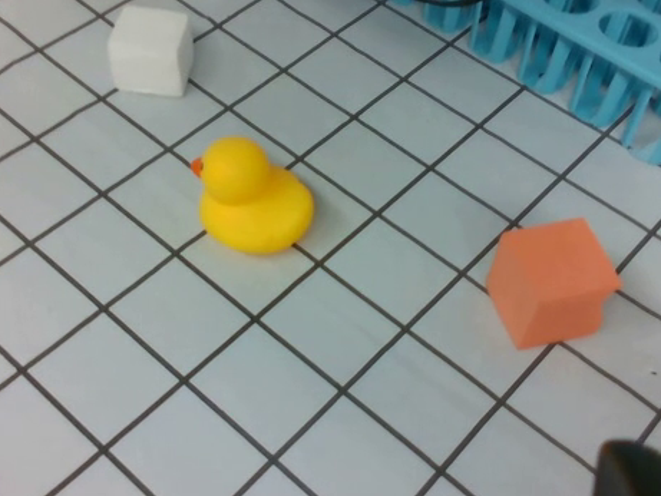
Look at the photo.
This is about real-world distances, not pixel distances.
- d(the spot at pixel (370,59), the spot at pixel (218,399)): 21 cm
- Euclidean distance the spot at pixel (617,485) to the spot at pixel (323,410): 24 cm
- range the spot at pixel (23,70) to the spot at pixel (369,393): 24 cm
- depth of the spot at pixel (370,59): 46 cm
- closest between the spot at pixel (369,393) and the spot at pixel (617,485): The spot at pixel (617,485)
